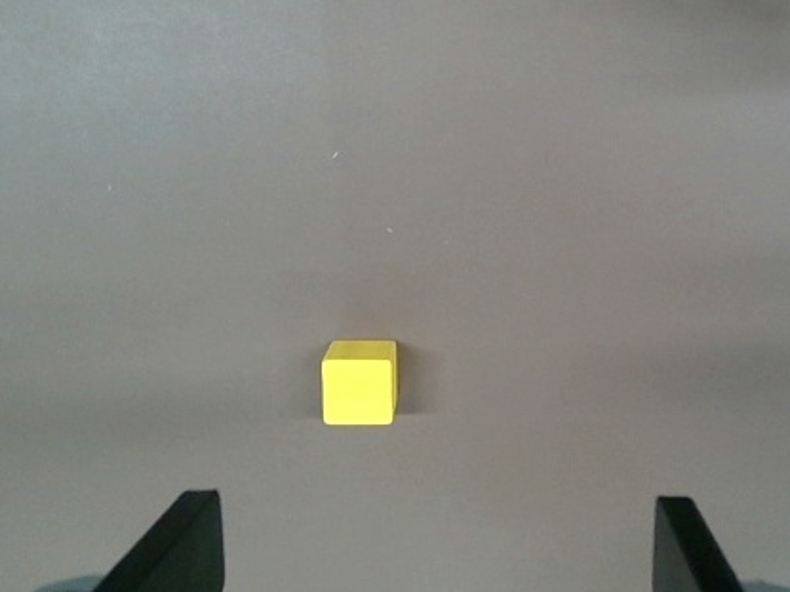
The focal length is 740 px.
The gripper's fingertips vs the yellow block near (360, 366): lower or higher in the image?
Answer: In the image, the gripper's fingertips appear lower than the yellow block near (360, 366).
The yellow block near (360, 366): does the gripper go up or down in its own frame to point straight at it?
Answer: It's down.
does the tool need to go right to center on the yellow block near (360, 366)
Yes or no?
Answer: no
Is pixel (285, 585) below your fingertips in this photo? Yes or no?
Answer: Yes.
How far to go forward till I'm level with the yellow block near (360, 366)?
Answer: Still 36 cm.
